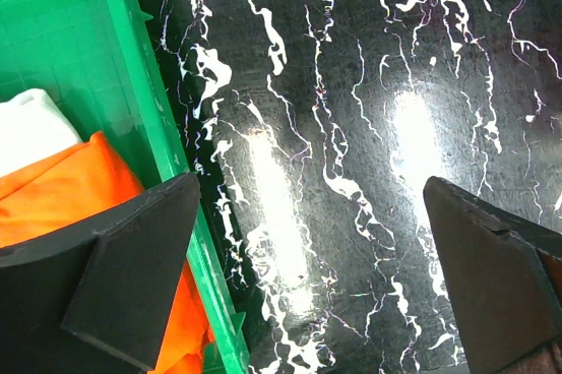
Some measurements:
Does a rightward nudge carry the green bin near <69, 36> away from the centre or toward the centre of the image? toward the centre
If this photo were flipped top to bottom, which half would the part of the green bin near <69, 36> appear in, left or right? left
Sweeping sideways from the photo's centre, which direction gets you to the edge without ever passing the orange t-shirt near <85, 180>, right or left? right
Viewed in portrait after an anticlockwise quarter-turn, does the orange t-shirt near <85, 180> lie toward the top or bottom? bottom
